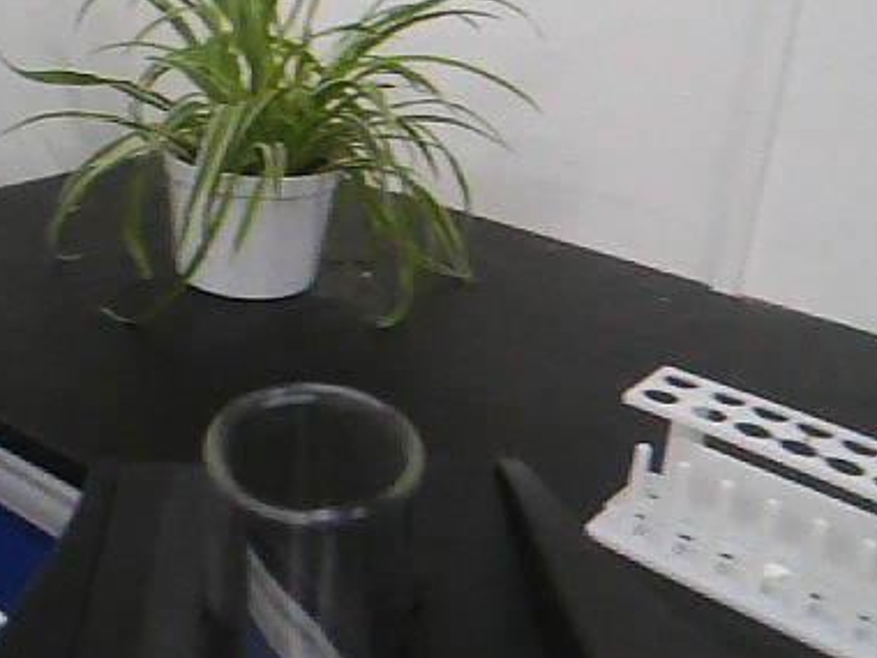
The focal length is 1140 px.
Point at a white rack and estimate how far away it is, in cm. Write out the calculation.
Pixel: (822, 566)
Opposite edges: (757, 617), (836, 425)
Apparent size = sqrt((836 - 757)**2 + (617 - 425)**2) = 208 px
Actual size ~ 13.2 cm
Distance = focal length * actual size / apparent size = 1140 * 13.2 / 208 = 72.3 cm
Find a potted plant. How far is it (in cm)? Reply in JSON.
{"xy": [264, 105], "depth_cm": 98.2}
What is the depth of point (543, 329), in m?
1.085
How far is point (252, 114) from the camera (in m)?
0.955
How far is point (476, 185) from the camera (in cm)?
138.8
